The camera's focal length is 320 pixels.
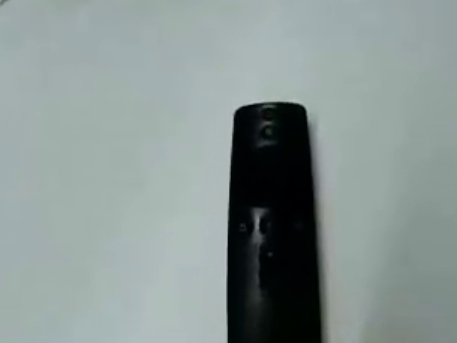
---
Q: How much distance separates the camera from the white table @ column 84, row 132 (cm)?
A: 20.3 centimetres
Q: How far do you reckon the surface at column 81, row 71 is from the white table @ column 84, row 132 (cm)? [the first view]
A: 7.4 centimetres
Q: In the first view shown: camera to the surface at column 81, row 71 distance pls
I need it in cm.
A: 24.1 centimetres
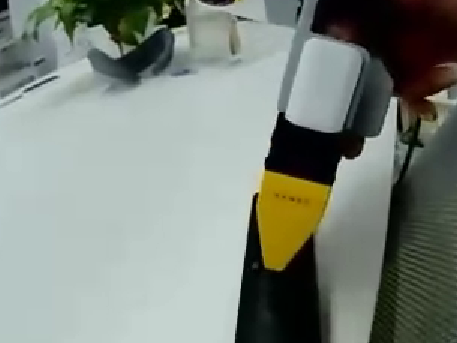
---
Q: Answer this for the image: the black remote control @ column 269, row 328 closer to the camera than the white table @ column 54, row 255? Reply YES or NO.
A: YES
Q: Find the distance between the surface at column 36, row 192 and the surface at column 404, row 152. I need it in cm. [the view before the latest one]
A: 23.1 centimetres
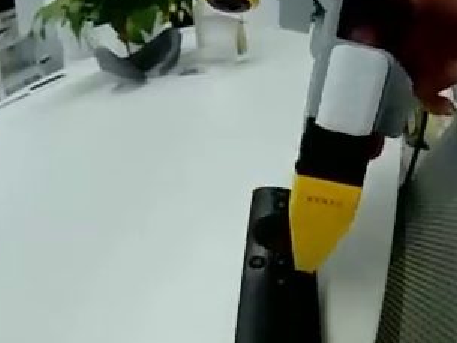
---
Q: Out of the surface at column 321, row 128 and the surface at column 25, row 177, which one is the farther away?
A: the surface at column 25, row 177
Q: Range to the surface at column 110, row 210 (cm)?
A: 24.0 centimetres
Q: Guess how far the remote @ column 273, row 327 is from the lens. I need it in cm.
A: 11.0 centimetres
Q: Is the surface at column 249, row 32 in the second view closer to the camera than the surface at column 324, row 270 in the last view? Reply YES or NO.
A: NO
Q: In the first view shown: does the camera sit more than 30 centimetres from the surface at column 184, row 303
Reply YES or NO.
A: NO
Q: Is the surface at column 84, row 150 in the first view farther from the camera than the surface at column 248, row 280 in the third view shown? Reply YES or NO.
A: YES
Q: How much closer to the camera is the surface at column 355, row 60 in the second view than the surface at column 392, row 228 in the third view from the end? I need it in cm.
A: 3.8 centimetres
